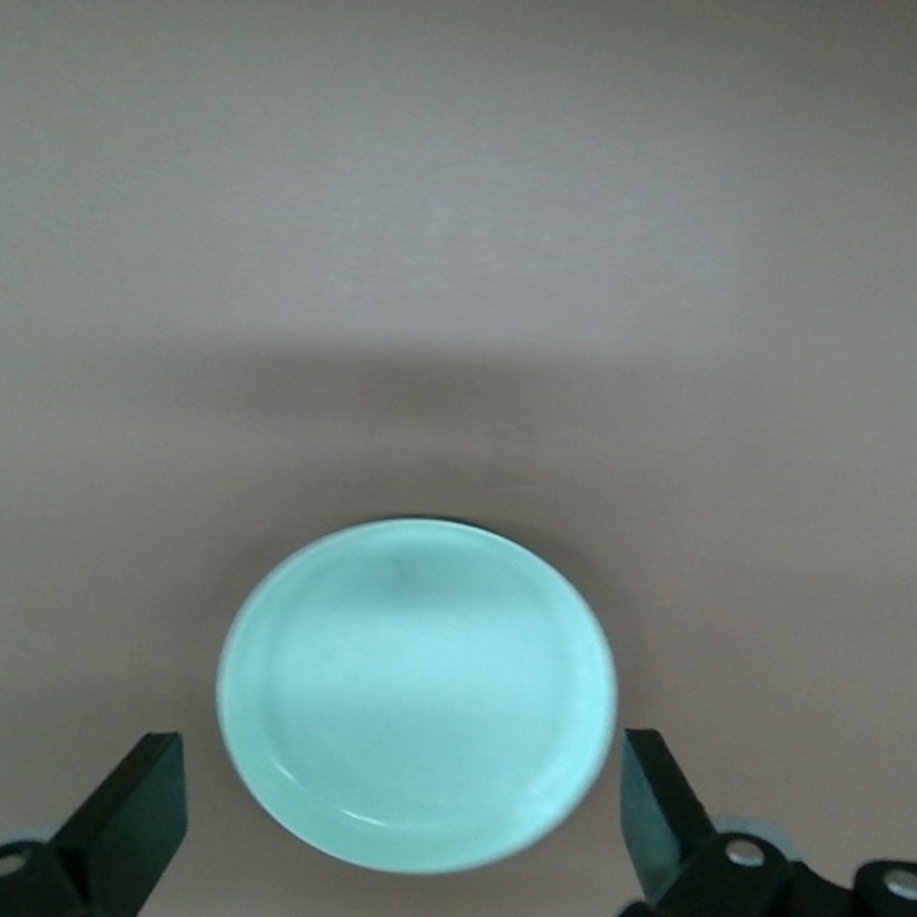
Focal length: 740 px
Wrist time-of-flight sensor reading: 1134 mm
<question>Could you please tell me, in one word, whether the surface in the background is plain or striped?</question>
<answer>Plain</answer>
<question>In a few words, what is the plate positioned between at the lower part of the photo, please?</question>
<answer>The two gripper fingers</answer>
<question>Say whether the green plate at (419,696) is less than 20 inches from the pincer tips.</question>
<answer>Yes</answer>
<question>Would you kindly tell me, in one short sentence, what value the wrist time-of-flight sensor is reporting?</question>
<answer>The wrist time-of-flight sensor is reporting 1134 mm.</answer>
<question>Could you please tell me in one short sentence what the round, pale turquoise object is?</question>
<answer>It is a plate.</answer>
